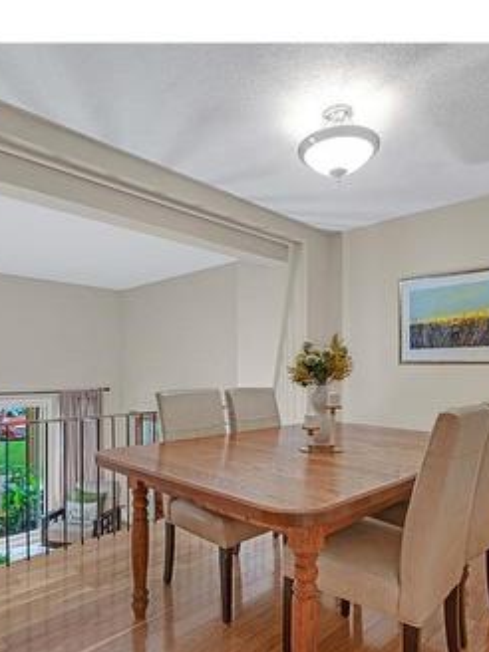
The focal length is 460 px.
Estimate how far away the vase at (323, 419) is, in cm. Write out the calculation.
Endpoints: (320, 385), (324, 446)
Real span ≈ 28.8 cm
Span in the image = √((324 − 320)² + (446 − 385)²) = 61 px
Depth = focal length × real span / span in the image = 460 × 28.8 / 61 = 217.2 cm
